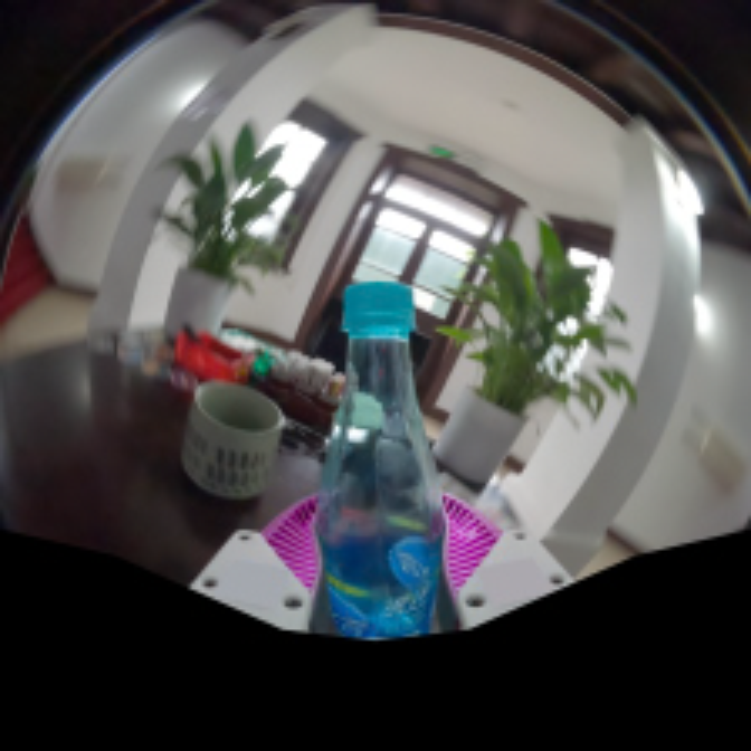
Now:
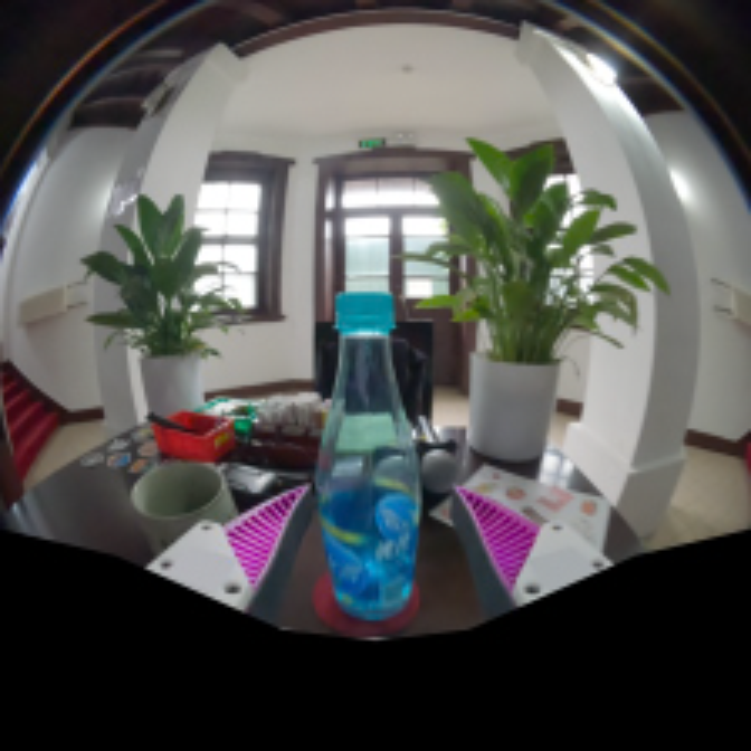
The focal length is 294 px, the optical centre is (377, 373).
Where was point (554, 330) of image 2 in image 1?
[533, 393]
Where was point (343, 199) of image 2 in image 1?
[391, 190]
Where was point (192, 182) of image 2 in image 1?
[274, 117]
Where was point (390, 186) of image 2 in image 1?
[438, 197]
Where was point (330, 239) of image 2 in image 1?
[362, 221]
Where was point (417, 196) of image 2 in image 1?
[457, 216]
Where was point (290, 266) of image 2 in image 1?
[315, 228]
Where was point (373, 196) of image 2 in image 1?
[419, 199]
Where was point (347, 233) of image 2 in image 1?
[379, 221]
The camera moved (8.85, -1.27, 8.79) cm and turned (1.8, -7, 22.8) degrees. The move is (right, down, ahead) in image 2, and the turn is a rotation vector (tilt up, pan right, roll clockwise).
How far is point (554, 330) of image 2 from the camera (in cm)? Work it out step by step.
Same point in image 1: (533, 393)
Lens distortion: too large to triangulate
Depth by eye ≈ 42.4 cm
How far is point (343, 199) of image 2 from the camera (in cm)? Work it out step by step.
Same point in image 1: (391, 190)
Lens distortion: too large to triangulate
Depth by eye ≈ 333.4 cm
